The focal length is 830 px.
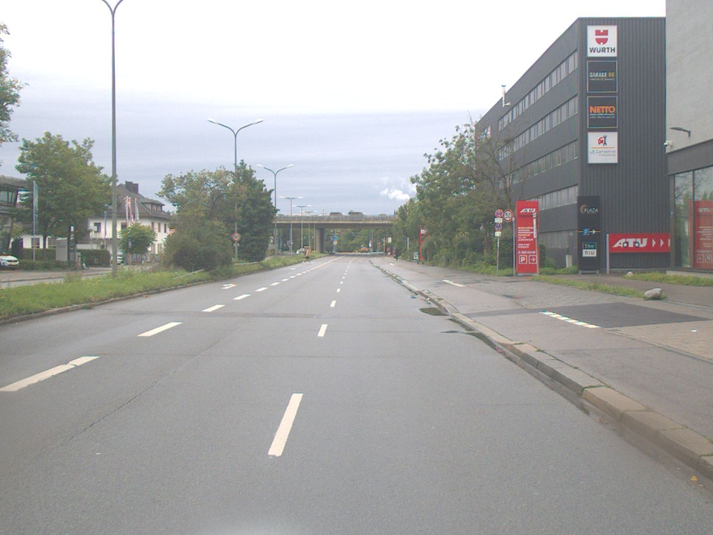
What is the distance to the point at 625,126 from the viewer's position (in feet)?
137

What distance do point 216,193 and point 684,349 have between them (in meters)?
38.4

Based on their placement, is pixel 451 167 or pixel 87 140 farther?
pixel 87 140

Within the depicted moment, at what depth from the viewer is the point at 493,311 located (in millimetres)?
20799

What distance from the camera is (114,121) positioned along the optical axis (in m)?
29.7

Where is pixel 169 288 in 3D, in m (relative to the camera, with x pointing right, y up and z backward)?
(-7.07, -0.74, -31.72)

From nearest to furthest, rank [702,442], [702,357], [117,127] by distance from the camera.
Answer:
1. [702,442]
2. [702,357]
3. [117,127]

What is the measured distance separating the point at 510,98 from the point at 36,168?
39820 millimetres

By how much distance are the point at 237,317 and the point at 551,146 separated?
3268cm

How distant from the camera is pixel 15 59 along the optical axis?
46.7 ft

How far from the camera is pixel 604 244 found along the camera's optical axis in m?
41.9

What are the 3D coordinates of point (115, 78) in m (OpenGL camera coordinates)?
(-8.59, 6.43, -29.72)

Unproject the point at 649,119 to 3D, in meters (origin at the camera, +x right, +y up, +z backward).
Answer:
(14.79, 7.09, -41.69)

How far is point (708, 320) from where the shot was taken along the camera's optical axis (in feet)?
49.8

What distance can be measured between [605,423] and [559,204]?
3993 centimetres

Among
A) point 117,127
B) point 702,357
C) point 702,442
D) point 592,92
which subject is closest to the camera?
point 702,442

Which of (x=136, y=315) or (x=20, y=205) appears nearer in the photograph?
(x=136, y=315)

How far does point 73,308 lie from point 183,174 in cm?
2887

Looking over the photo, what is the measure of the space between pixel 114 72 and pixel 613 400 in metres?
25.4

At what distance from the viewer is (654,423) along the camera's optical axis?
7.12 m

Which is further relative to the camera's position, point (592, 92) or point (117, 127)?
point (592, 92)

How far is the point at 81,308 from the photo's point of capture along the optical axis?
2139cm

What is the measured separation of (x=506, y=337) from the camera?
15.0 m
